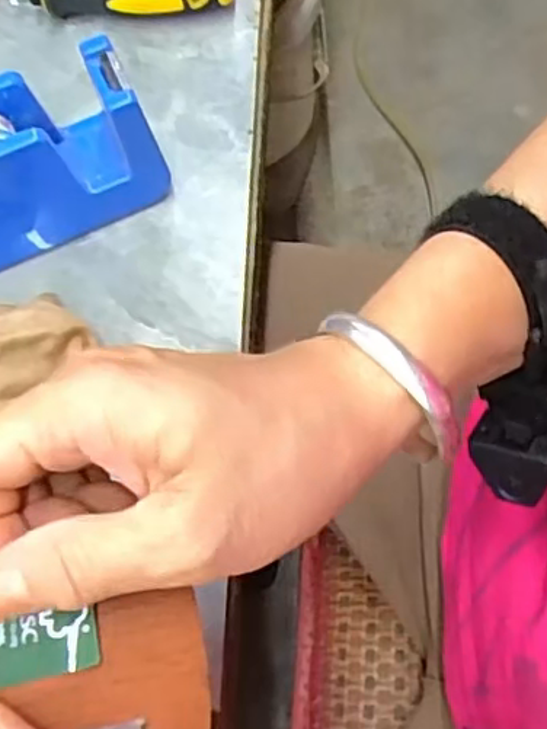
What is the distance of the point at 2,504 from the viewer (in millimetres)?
240

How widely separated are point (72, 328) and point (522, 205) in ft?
0.704

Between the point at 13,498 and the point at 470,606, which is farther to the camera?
the point at 470,606

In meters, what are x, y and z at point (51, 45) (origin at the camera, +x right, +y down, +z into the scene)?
(-0.129, -0.187, 0.484)

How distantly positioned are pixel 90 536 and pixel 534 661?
189 millimetres

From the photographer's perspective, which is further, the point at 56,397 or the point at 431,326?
the point at 431,326

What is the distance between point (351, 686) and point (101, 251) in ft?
0.977

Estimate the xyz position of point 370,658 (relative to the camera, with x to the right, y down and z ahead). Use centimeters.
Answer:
(6.0, 17.9, 50.8)

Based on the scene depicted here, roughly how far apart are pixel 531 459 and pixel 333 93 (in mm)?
1058

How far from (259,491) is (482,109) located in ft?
3.791

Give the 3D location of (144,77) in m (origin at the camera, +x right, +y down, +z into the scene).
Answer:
(-0.072, -0.162, 0.463)

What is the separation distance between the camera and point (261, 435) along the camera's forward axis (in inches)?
8.79

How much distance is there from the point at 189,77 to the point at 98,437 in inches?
11.74

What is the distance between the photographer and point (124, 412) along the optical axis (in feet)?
0.718

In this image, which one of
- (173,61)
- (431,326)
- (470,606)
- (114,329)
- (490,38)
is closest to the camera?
(431,326)

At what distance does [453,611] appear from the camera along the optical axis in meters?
0.377

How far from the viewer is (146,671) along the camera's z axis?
241mm

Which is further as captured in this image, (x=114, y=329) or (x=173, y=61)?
(x=173, y=61)

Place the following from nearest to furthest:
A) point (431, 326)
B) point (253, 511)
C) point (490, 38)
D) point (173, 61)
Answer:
1. point (253, 511)
2. point (431, 326)
3. point (173, 61)
4. point (490, 38)

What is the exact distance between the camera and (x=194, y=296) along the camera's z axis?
16.15 inches

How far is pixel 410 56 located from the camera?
1303 mm

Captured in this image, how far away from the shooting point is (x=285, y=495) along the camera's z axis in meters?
0.224

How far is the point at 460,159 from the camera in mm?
1274
